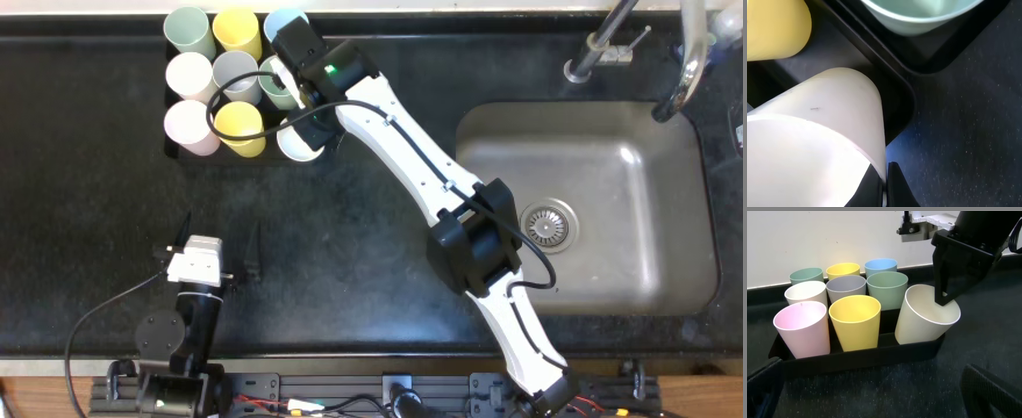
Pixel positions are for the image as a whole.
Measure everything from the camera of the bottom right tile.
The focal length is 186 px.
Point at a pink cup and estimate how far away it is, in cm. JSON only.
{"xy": [802, 329], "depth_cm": 23.4}
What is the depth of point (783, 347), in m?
0.299
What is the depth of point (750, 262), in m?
0.434
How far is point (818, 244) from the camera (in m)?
0.431
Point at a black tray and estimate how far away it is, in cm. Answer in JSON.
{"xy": [855, 362], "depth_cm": 26.6}
